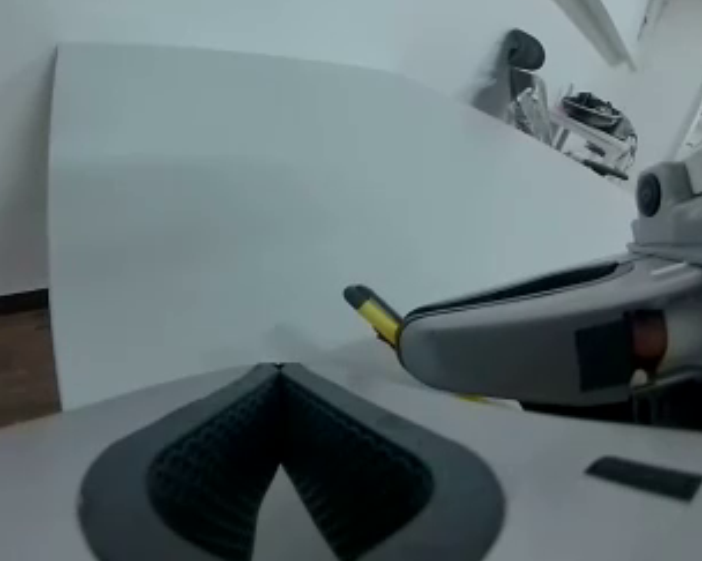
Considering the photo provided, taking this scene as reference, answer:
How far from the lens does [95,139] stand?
0.23m

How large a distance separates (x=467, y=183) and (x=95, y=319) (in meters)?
0.39

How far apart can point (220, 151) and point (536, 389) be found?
0.29 meters

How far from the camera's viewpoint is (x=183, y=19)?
1.709 ft

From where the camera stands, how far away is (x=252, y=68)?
1.831ft

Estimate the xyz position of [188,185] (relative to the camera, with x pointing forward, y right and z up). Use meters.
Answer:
(0.231, -0.120, 0.067)

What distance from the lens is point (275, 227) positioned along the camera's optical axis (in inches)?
9.10

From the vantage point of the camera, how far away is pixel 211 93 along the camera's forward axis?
393mm

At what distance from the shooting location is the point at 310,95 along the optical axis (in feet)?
1.64

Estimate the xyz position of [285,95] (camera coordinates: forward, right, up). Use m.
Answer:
(0.465, -0.092, 0.276)

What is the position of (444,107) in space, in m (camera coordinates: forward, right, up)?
(0.746, 0.231, 0.388)

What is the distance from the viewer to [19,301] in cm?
71.1

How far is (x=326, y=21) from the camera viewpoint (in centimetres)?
73.5

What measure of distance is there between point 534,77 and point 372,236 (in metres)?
1.69

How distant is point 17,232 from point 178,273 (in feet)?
2.63

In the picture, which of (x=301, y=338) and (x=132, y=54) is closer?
(x=301, y=338)

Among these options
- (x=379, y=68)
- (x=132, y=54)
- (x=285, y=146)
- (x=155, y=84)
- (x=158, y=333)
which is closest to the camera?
(x=158, y=333)

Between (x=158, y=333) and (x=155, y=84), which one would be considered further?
(x=155, y=84)

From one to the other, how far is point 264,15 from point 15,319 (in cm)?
107.7

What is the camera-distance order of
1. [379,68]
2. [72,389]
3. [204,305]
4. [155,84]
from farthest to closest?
[379,68], [155,84], [204,305], [72,389]

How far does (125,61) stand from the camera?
404mm

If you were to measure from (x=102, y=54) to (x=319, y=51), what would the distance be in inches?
22.27
